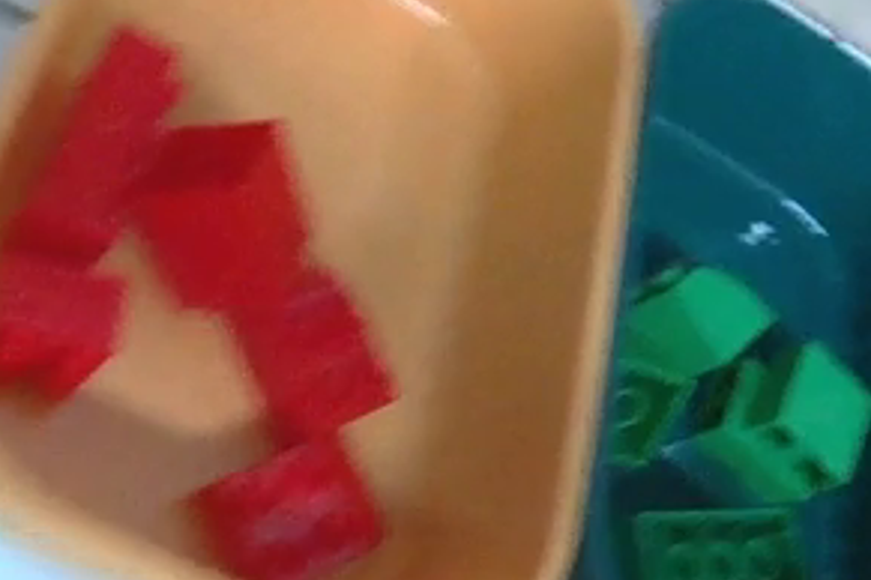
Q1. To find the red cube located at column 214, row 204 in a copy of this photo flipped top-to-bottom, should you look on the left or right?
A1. left

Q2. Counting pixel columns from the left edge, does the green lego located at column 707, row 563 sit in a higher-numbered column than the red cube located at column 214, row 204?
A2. yes

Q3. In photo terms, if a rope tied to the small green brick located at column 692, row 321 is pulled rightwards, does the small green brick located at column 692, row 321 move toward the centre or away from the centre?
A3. away from the centre

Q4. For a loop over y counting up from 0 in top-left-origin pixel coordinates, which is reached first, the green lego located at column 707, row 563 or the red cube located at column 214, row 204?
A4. the red cube

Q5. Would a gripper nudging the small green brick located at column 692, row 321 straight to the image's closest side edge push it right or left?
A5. right

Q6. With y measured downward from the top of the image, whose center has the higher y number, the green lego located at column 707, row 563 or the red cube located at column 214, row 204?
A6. the green lego

